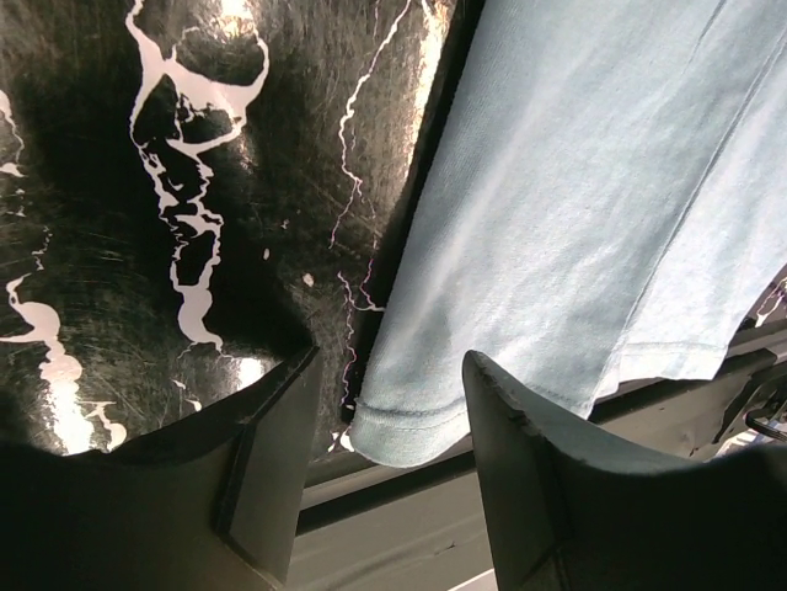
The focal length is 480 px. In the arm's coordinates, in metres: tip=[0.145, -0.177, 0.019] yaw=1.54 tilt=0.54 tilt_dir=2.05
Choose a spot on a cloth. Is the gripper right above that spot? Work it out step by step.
Cloth: pixel (597, 239)
Where the gripper would land: (380, 350)
Gap right in the image ≈ 0.088 m
Gap up in the image ≈ 0.020 m
Image right, in the arm's axes = (cos(yaw), sin(yaw)) = (cos(1.54), sin(1.54)) = (0.031, 1.000)
Image up, in the arm's axes = (-sin(yaw), cos(yaw)) = (-1.000, 0.031)
Move = gap right · image right + gap up · image up = 0.088 · (0.031, 1.000) + 0.020 · (-1.000, 0.031) = (-0.017, 0.089) m
New position = tip + move = (0.145, -0.177) + (-0.017, 0.089) = (0.128, -0.088) m
Distance to move = √((-0.017)² + 0.089²) = 0.091 m
Lined up (within 0.02 m)? 0.091 ≥ 0.02, so no
